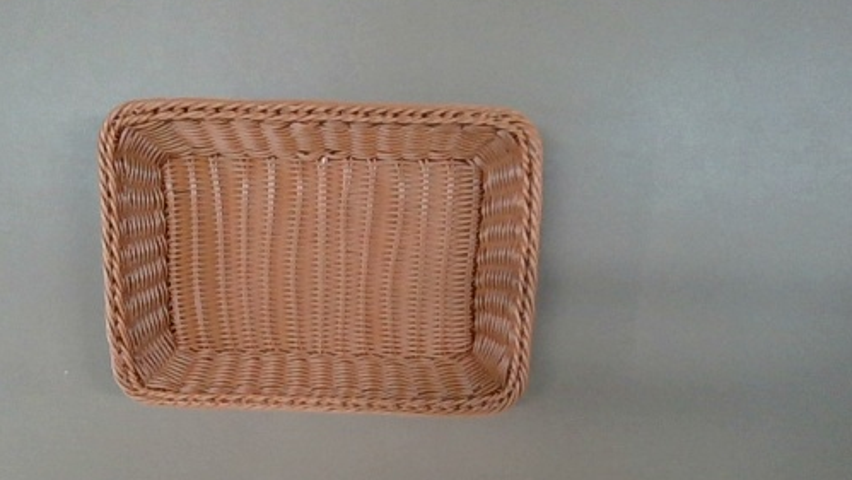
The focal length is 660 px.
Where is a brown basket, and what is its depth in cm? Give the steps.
Pixel: (309, 253)
Edges: (105, 250), (535, 262)
Apparent span = sqrt((535 - 105)^2 + (262 - 250)^2) = 430 px
Actual span ≈ 34.2 cm
Depth = focal length * actual span / apparent span = 660 * 34.2 / 430 = 52.5 cm
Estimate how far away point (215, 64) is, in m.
0.555
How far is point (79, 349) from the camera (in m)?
0.605
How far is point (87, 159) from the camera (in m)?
0.572
